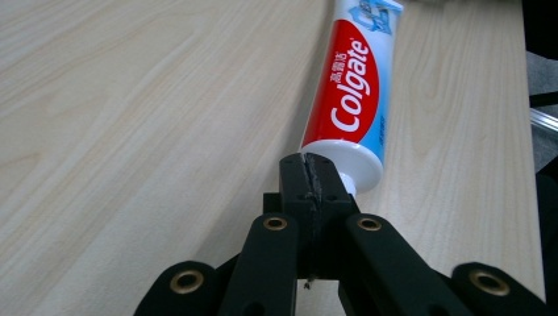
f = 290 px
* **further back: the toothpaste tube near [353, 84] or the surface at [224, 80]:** the surface at [224, 80]
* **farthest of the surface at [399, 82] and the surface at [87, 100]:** the surface at [399, 82]
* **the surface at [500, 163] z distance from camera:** 171 millimetres
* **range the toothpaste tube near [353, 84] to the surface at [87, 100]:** 136 millimetres
